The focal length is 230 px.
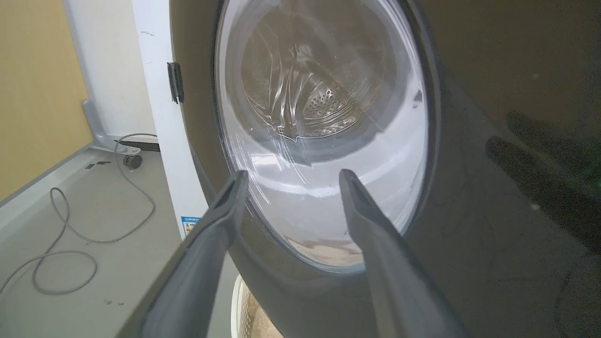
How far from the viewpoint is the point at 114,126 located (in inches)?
38.77

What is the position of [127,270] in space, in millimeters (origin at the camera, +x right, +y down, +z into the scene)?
(-442, 279, 578)

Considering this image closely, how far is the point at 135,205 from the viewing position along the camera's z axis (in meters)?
0.769

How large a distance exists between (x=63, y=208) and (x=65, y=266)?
0.265 m

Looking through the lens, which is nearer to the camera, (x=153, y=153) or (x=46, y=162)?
(x=46, y=162)

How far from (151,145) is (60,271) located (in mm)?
605

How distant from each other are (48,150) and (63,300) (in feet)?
1.782

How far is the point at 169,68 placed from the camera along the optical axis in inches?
13.63

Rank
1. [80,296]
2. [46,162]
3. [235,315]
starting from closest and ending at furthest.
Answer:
[235,315]
[80,296]
[46,162]

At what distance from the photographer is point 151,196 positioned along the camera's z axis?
2.660 ft

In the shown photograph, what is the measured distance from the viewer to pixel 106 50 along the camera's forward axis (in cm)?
81.6

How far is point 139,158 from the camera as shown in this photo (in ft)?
3.151

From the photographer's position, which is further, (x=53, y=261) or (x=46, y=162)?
(x=46, y=162)

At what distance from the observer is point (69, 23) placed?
749mm

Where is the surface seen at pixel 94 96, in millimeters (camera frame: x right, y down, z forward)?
(-836, -276, 905)

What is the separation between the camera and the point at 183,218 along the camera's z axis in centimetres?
56.5

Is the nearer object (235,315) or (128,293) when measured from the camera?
(235,315)

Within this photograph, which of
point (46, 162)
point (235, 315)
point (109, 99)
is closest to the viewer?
point (235, 315)

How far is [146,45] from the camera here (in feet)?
1.168

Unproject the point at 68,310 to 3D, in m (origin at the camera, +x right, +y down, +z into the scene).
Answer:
(-0.518, 0.332, 0.482)

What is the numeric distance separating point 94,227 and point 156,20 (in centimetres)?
67.4

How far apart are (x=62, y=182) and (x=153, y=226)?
0.473 meters

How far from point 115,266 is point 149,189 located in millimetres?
321
